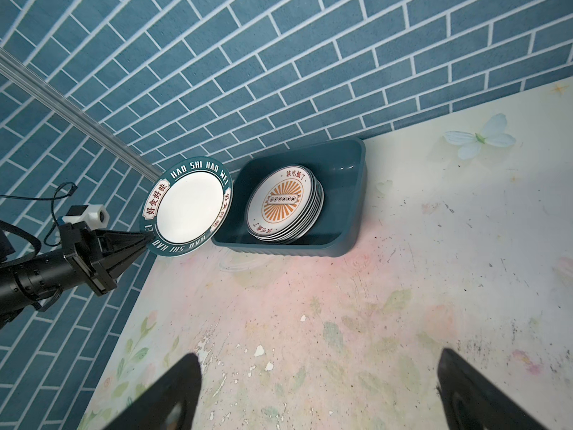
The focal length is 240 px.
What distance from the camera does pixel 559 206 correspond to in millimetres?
300

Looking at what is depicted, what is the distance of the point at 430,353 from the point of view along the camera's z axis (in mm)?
300

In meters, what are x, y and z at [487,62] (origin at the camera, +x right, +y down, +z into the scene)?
(0.380, -0.269, 0.424)

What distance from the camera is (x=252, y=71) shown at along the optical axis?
1.799 ft

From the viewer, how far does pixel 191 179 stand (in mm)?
470

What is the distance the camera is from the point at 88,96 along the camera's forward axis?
2.336 ft

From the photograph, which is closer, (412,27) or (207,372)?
(412,27)

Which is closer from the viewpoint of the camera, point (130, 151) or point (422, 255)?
point (422, 255)

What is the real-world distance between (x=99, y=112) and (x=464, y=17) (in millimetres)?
889

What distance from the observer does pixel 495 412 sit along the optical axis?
55 millimetres

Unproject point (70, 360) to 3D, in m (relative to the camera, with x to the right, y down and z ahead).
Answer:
(-0.535, 0.342, 0.661)

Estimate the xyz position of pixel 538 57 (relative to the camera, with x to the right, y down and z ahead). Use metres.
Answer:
(0.457, -0.269, 0.398)

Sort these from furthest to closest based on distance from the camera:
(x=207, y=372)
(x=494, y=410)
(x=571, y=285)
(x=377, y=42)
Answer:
1. (x=207, y=372)
2. (x=377, y=42)
3. (x=571, y=285)
4. (x=494, y=410)

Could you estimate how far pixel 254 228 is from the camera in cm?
54.3

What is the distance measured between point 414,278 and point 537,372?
165mm

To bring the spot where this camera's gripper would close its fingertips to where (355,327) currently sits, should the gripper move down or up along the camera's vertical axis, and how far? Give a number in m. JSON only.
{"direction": "down", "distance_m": 0.115}

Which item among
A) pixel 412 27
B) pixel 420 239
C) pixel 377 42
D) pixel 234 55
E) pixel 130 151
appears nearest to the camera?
pixel 420 239

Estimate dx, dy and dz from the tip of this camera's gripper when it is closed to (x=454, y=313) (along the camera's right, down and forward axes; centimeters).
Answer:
(22.5, 7.4, 21.6)

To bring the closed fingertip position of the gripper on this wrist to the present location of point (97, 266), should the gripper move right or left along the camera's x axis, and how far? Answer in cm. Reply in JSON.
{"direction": "left", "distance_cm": 27.2}

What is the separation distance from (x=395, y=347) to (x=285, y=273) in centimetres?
24.5

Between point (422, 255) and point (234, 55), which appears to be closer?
point (422, 255)

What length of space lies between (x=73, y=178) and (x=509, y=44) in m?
1.04

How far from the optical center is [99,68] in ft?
2.08

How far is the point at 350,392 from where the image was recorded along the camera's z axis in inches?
13.01

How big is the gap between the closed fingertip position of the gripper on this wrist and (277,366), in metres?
0.37

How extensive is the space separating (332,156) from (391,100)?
0.17 m

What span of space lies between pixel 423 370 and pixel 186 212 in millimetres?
437
